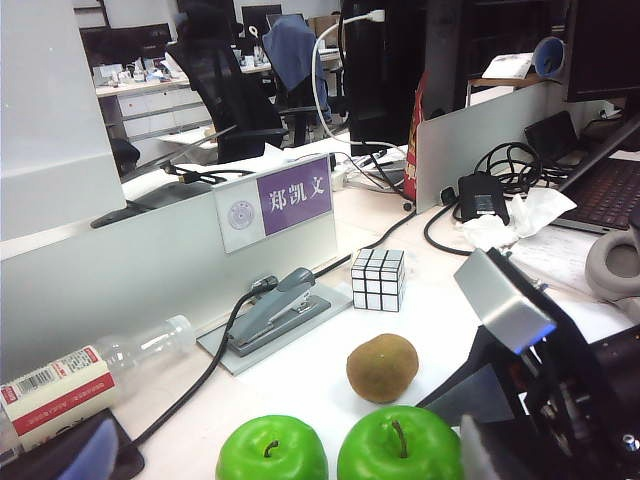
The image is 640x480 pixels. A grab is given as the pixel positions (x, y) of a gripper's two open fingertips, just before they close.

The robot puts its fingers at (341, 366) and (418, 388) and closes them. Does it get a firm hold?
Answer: Yes

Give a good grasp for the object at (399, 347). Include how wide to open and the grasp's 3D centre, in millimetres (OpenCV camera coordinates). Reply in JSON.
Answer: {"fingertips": [[344, 367], [416, 386]], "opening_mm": 72, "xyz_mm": [47, 128, 429]}

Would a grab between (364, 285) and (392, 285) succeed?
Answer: No

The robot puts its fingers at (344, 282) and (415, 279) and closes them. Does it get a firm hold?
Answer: Yes

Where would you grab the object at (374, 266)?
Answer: [[350, 278], [411, 282]]

